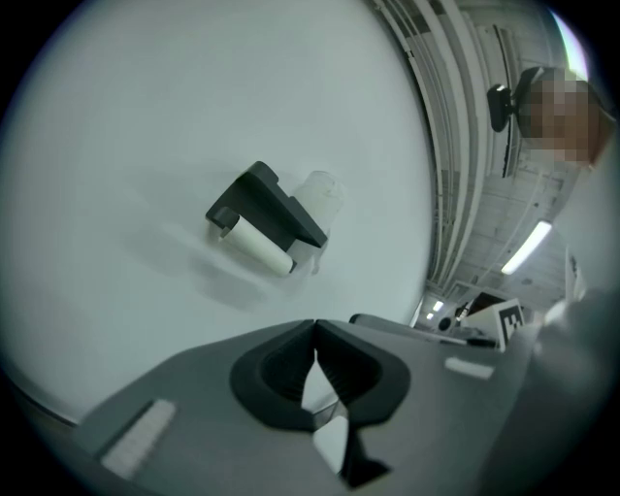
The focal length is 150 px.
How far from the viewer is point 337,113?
0.956ft

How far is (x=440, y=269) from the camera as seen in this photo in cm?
227.5

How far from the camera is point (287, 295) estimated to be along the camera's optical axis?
344 mm

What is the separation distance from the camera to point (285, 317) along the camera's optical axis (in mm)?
356

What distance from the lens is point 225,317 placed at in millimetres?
258

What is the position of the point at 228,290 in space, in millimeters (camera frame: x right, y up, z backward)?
(-155, -81, -253)

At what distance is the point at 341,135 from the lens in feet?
1.039

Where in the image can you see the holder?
[266,203]

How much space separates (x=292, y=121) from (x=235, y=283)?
340mm

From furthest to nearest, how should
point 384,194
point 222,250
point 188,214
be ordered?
1. point 384,194
2. point 222,250
3. point 188,214

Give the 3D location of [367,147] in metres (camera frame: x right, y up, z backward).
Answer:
(0.177, 0.314, -0.385)

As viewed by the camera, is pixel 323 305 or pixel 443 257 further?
pixel 443 257

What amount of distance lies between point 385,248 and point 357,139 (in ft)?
1.511

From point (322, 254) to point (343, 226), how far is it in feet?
0.338

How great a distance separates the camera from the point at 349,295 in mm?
523

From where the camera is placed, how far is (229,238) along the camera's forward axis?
15.5cm

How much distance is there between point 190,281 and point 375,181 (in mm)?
570

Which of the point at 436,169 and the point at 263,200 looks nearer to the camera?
the point at 263,200
